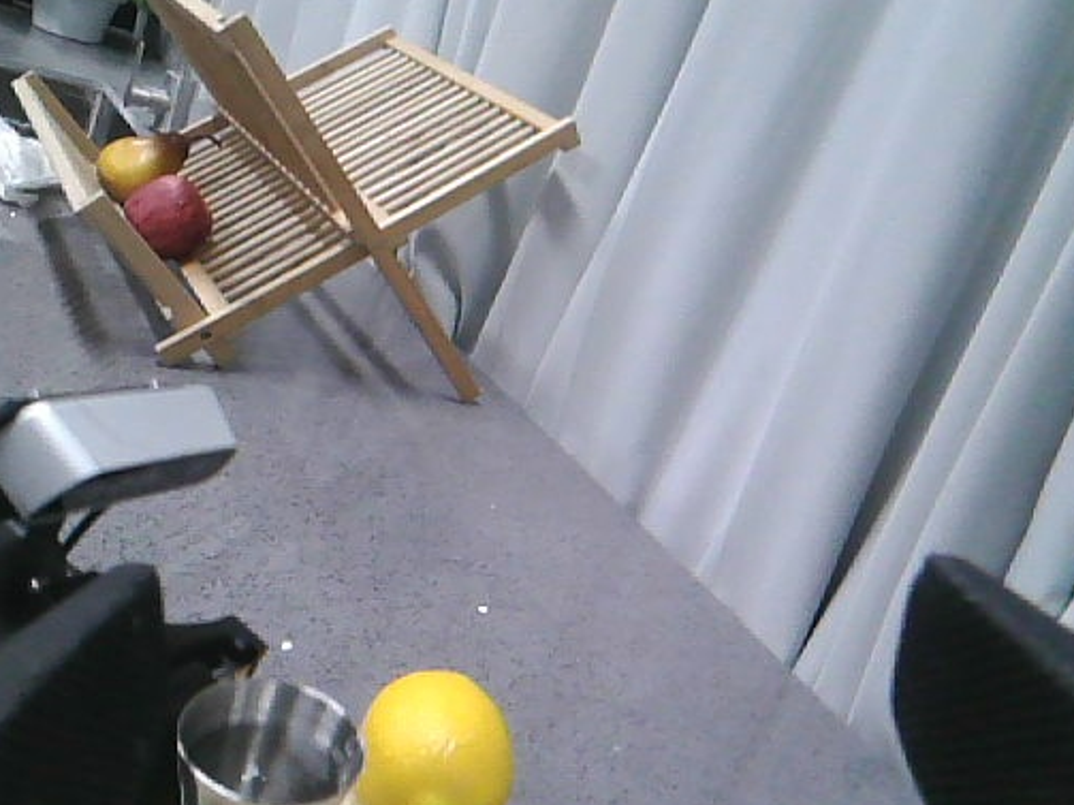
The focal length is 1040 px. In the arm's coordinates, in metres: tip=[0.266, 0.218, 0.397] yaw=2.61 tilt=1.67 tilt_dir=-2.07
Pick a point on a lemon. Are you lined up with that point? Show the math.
Lemon: at (436, 782)
Spot straight below the gripper: below the image
Error right in the image ≈ 0.027 m
Error up in the image ≈ 0.235 m
Image right, in the arm's axes = (cos(yaw), sin(yaw)) = (cos(2.61), sin(2.61)) = (-0.862, 0.507)
Image up, in the arm's axes = (-sin(yaw), cos(yaw)) = (-0.507, -0.862)
Move = error right × image right + error up × image up = 0.027 × (-0.862, 0.507) + 0.235 × (-0.507, -0.862) = (-0.142, -0.189) m
Goal = tip + move = (0.266, 0.218) + (-0.142, -0.189) = (0.124, 0.029) m
Distance to move = √((-0.142)² + (-0.189)²) = 0.236 m
Lined up (within 0.02 m)? 0.236 ≥ 0.02, so no
